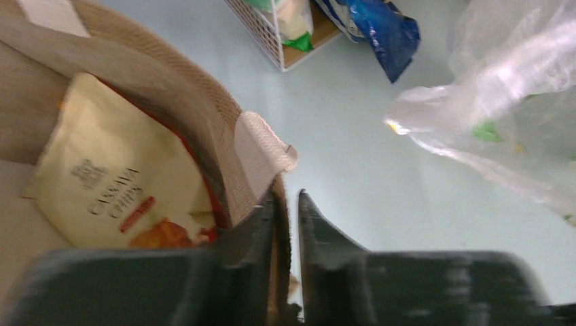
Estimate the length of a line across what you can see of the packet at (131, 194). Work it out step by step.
Real size ~ 18.0 cm
Opposite edges: (51, 137), (199, 243)
Size in the image = sqrt((199 - 51)**2 + (243 - 137)**2) = 182 px
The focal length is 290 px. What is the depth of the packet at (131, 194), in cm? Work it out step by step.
Distance = focal length * real size / size in the image = 290 * 18.0 / 182 = 28.7 cm
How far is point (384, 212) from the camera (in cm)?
35.8
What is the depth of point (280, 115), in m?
0.40
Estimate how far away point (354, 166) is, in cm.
37.3
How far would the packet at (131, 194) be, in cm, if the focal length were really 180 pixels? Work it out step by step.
Distance = focal length * real size / size in the image = 180 * 18.0 / 182 = 17.8 cm
